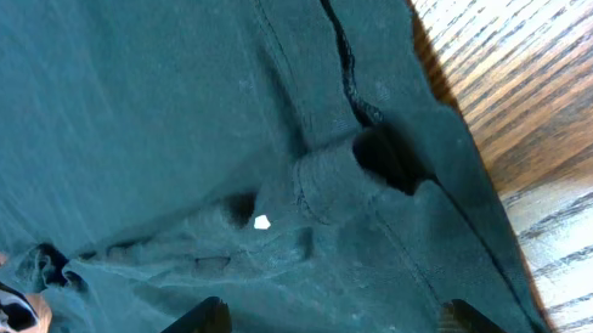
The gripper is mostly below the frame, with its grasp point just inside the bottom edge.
Check: the grey garment at (192, 95) lies to the left of the end effector? Yes or no?
Answer: Yes
If we only count the gripper's forward direction, how far is the grey garment at (192, 95) from the fingertips?
Answer: 80 mm
On the wrist camera, does the arm need to shift up or down to be pointed dead at the grey garment at (192, 95)?
Answer: Up
